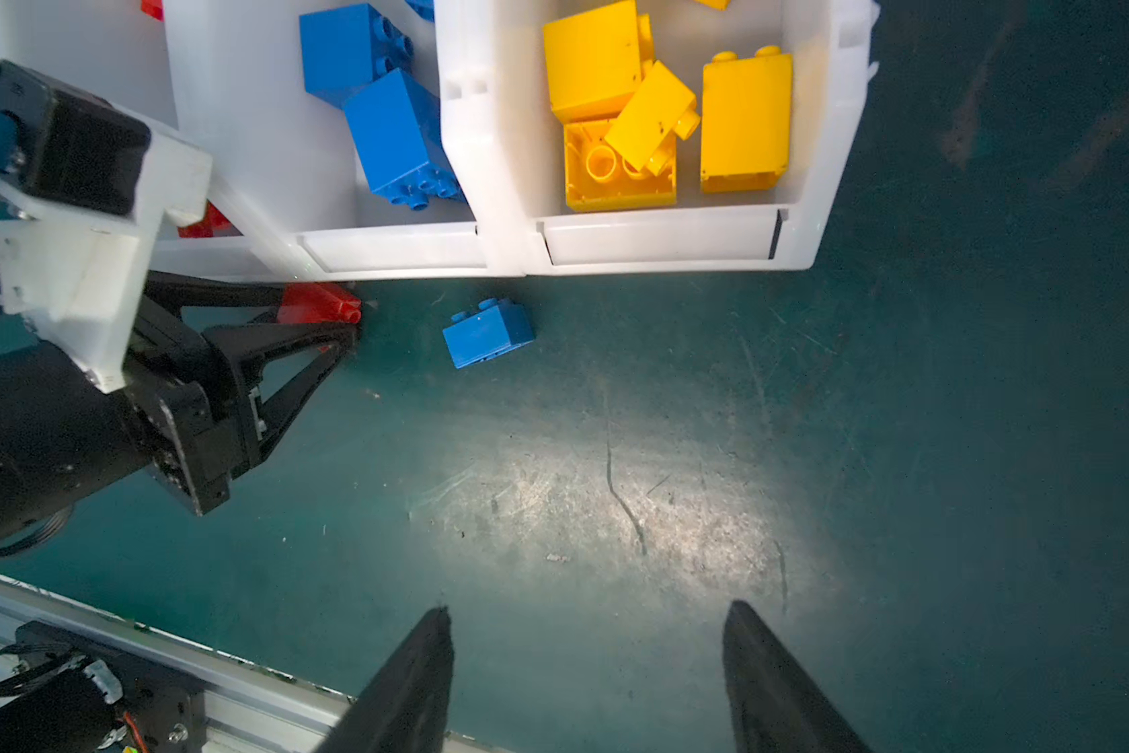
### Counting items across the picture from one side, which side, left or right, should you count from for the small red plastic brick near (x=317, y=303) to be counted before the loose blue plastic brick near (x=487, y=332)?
Left

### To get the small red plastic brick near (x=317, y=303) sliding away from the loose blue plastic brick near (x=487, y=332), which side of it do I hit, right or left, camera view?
Right

